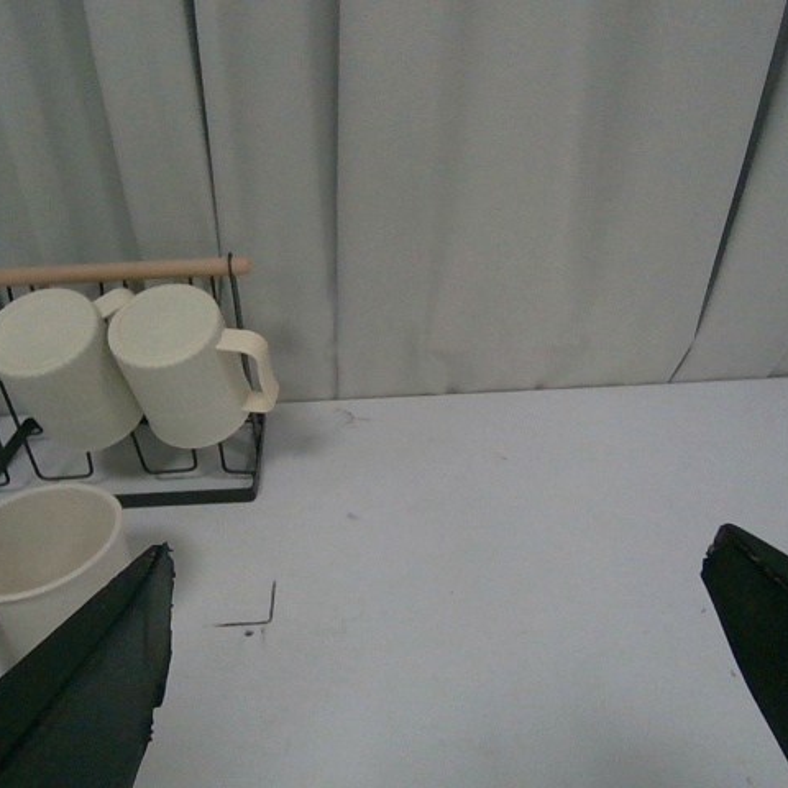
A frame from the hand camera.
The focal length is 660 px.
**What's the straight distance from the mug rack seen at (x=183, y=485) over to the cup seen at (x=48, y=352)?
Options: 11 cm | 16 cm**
16 cm

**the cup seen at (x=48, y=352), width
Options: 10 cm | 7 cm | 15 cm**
7 cm

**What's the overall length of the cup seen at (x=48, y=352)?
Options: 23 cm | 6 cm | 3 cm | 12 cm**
12 cm

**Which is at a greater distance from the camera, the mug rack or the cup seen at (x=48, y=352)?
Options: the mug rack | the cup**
the mug rack

